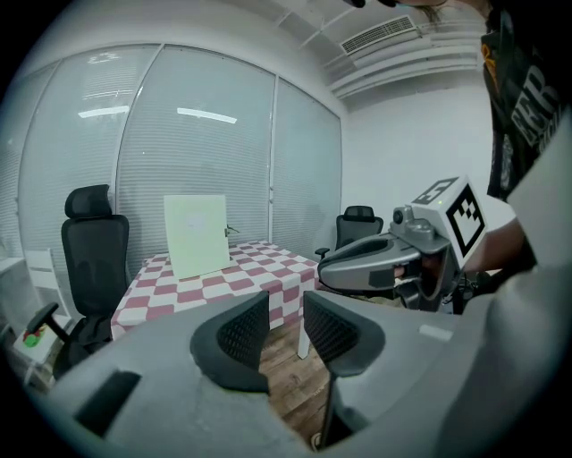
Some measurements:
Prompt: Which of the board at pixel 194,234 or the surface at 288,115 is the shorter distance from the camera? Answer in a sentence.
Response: The board at pixel 194,234 is closest.

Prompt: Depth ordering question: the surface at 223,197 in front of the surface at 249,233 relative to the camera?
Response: Yes

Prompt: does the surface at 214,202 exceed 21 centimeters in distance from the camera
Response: Yes

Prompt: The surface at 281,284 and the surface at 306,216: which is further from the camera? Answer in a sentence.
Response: I'd go with the surface at 306,216.

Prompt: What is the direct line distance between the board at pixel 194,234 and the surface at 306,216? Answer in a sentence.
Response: That's roughly 109.1 centimeters.

